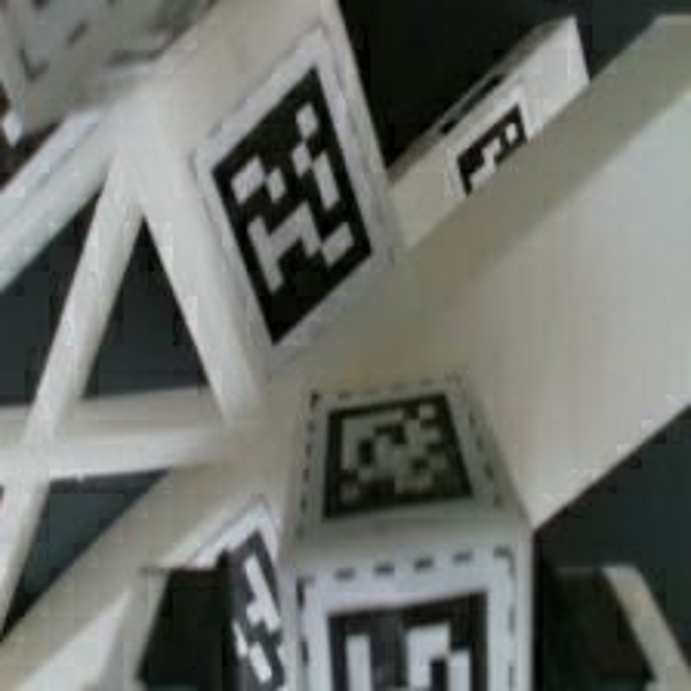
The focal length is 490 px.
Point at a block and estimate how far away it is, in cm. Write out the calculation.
Position in the image: (405, 562)
Edge pixels: (291, 533), (529, 533)
Span in the image = 529 - 291 = 238 px
True span: about 2.9 cm
Distance from the camera = focal length * true span / span in the image = 490 * 2.9 / 238 = 6.0 cm
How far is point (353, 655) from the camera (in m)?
0.061
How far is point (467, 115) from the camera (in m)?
0.153
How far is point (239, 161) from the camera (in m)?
0.081
